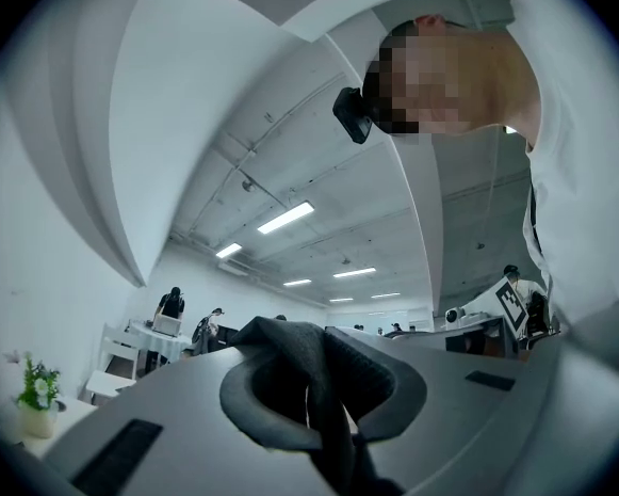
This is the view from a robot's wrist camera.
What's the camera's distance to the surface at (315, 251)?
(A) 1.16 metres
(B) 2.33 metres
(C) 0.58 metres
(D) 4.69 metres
(D)
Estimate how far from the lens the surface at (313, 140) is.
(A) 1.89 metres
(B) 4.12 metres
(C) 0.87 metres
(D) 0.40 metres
(A)
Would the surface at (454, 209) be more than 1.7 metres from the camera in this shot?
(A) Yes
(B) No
(A)
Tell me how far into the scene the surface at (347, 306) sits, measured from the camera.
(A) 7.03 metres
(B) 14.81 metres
(A)
